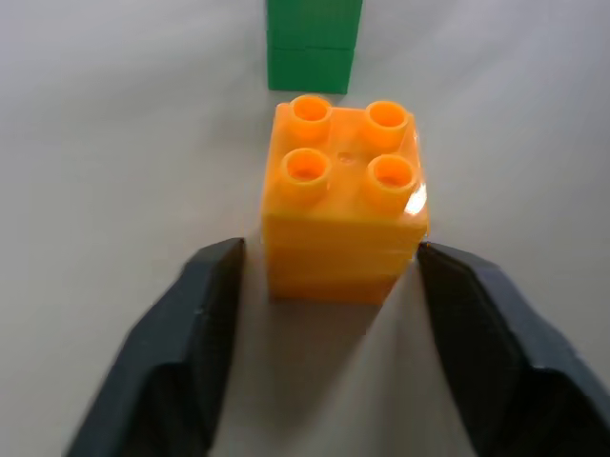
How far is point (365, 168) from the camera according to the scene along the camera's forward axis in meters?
0.080

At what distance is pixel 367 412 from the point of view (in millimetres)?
80

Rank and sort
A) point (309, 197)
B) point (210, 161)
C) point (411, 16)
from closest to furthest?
point (309, 197), point (210, 161), point (411, 16)

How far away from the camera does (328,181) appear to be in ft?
0.243

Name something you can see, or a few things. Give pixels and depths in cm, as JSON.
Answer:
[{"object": "orange-yellow cube", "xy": [343, 200], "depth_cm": 7.5}, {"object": "green cube", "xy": [315, 43], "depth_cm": 12.7}]

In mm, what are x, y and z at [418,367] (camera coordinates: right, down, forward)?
(26, 32, 85)

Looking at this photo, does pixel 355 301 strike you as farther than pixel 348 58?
No

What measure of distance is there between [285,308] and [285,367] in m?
0.014

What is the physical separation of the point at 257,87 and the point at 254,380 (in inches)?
4.19

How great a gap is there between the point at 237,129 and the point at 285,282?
0.063 meters

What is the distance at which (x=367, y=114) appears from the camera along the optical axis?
8.3 centimetres

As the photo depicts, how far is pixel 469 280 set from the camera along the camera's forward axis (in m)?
0.076

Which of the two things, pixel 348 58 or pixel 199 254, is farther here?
pixel 348 58

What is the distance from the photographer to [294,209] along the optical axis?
7.3cm

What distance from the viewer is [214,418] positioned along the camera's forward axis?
0.241 feet

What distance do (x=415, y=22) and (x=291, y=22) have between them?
75 mm

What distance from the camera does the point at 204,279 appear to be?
7.5cm

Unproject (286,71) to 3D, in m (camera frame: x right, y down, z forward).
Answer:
(-0.007, -0.057, 0.136)
